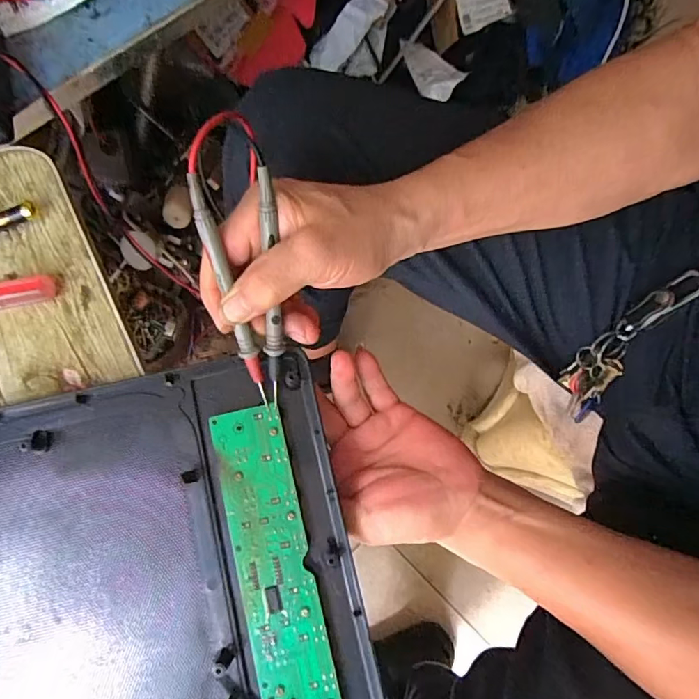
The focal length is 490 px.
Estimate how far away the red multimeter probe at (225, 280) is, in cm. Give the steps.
Edges: (192, 173), (265, 401)
True size ~ 14.2 cm
Apparent size = sqrt((265 - 192)**2 + (401 - 173)**2) = 239 px
Depth = focal length * true size / apparent size = 490 * 14.2 / 239 = 29.1 cm
